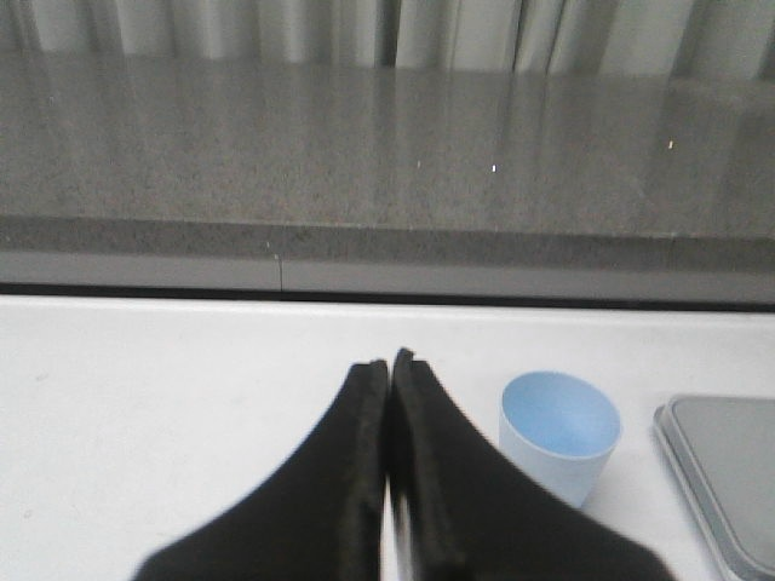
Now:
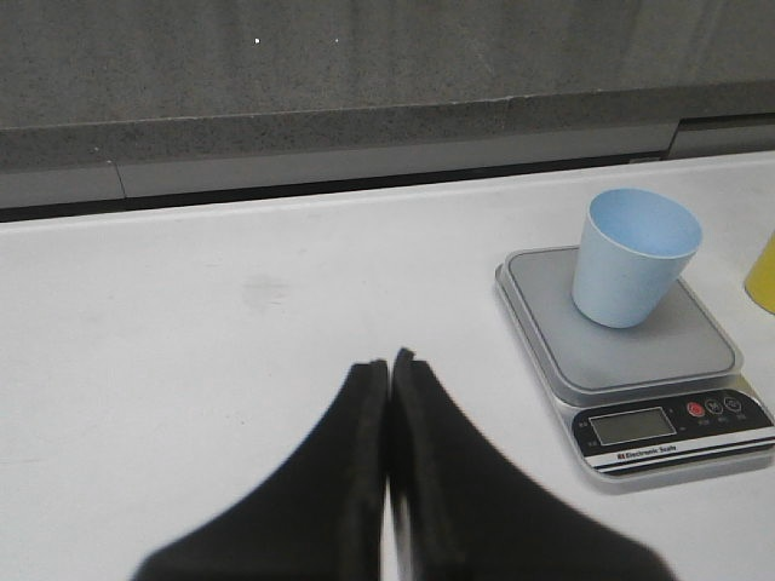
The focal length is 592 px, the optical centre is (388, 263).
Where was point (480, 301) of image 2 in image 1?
[635, 447]
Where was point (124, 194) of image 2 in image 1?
[281, 287]
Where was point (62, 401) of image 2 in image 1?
[199, 480]
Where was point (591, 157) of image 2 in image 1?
[761, 306]
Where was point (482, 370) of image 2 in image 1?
[639, 527]
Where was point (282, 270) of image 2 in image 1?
hidden
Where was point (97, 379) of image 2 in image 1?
[234, 463]
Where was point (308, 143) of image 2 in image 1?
[459, 258]
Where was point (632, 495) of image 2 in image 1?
out of view
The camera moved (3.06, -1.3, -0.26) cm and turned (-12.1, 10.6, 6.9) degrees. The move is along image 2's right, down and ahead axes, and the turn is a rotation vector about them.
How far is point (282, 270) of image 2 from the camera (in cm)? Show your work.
In image 1: hidden, so can't triangulate
Estimated depth ≈ 52.6 cm
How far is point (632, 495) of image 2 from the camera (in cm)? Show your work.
In image 1: out of view, so can't triangulate
Estimated depth ≈ 38.4 cm
